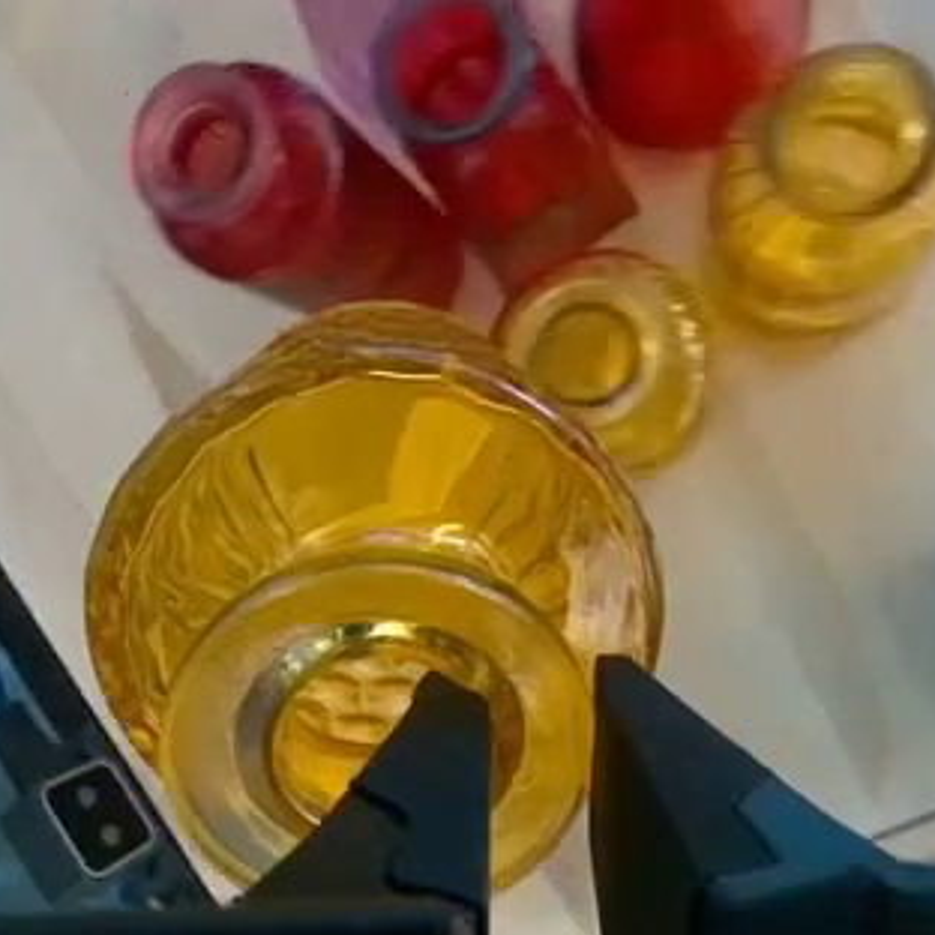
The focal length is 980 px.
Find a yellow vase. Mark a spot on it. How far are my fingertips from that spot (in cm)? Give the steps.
Where the fingertips would meet: pixel (529, 708), depth ≈ 10.9 cm
Yellow vase: pixel (373, 528), depth ≈ 10.8 cm
Ahead = object depth - fingertip depth = 10.8 - 10.9 = -0.1 cm
Right of the fingertips ≈ -1.7 cm
Down from the fingertips ≈ -2.0 cm
Total distance = √(ahead² + right² + down²) = √((-0.1)² + (-1.7)² + (-2.0)²) = 2.6 cm
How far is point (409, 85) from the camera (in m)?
0.223
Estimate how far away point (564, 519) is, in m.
0.114
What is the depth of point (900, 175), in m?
0.210
